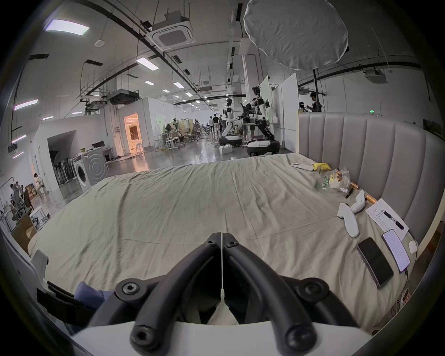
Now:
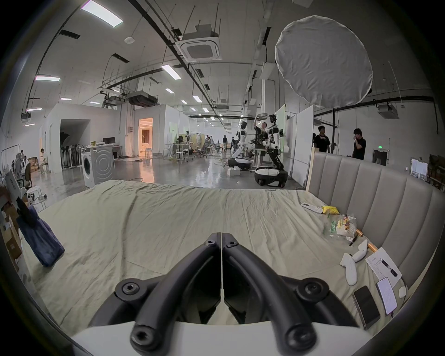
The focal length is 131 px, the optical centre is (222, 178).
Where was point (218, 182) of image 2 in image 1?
[212, 162]
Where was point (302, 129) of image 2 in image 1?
[287, 97]
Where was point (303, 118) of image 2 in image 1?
[287, 86]
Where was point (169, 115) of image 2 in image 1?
[153, 106]
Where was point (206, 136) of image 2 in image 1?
[194, 121]
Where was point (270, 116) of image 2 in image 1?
[254, 88]
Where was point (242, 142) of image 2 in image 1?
[230, 119]
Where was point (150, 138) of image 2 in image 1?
[138, 133]
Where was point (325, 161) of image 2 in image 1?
[310, 120]
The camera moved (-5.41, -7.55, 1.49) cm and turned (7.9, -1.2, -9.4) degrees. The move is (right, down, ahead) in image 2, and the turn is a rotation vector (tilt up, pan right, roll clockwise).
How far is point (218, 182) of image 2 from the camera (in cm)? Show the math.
In image 1: (212, 162)
Lens distortion: small
Without the rotation = (212, 162) rotated by (-7.9, 1.2, 9.4) degrees = (216, 179)
Disparity in y = 179 − 182 = -3 px, too small to triangulate
Depth ≈ 296.1 cm
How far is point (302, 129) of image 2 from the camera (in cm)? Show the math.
In image 1: (287, 97)
Lens distortion: too large to triangulate
Depth ≈ 255.1 cm
